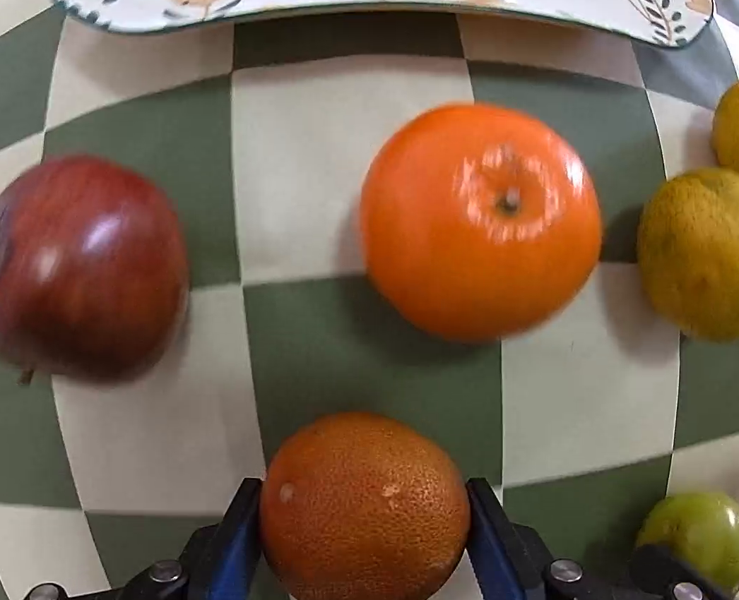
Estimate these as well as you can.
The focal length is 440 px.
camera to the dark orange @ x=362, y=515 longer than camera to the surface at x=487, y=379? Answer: No.
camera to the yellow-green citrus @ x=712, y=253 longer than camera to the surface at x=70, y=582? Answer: No.
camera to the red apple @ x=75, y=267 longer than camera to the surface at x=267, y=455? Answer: No.
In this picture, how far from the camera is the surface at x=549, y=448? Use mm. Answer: Approximately 135 mm.
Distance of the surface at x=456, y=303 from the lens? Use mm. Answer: About 94 mm from the camera.
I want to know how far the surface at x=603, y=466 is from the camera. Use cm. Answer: Depth: 13.7 cm.
